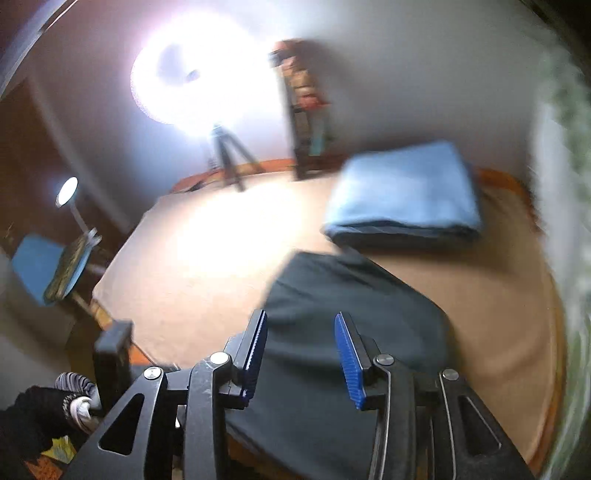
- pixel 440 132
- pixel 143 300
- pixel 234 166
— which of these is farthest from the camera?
pixel 234 166

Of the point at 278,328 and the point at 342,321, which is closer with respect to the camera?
the point at 342,321

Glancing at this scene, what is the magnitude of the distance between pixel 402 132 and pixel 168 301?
2.072 ft

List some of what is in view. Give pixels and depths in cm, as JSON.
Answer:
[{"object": "tripod", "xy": [225, 154], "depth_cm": 51.5}]

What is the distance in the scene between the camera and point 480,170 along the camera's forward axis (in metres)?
0.386

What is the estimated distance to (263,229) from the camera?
45.4cm

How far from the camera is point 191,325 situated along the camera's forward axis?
0.365 m

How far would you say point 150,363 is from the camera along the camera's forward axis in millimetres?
336

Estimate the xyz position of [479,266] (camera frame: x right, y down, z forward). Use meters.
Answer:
(0.279, 0.018, 0.269)

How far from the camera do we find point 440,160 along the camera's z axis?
13.65 inches

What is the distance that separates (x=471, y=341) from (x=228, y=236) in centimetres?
47.9

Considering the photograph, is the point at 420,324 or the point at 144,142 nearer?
the point at 420,324

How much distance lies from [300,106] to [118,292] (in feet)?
2.249

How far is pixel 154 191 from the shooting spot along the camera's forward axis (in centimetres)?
102.2

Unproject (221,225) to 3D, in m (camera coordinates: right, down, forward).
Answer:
(-0.175, -0.068, 0.509)

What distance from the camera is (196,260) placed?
18.31 inches

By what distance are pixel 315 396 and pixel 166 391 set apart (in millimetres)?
199

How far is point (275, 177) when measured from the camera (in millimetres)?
563
